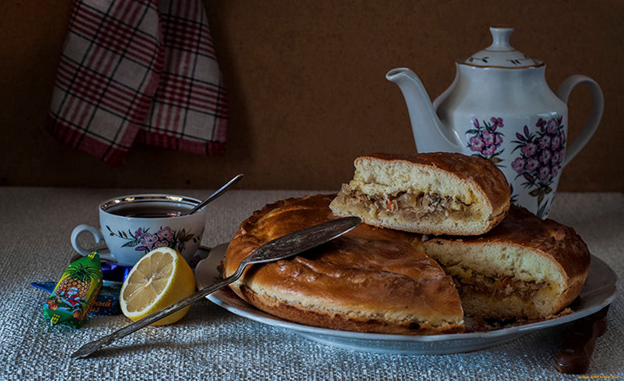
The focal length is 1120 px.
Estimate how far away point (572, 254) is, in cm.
89.2
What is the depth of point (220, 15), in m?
1.33
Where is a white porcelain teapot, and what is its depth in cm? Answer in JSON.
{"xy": [501, 117], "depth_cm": 107.2}
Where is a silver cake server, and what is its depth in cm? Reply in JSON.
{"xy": [256, 256], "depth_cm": 85.9}
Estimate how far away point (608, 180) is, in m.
1.43
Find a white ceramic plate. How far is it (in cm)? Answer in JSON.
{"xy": [410, 345], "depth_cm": 82.5}
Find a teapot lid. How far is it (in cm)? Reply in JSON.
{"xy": [501, 53], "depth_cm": 110.1}
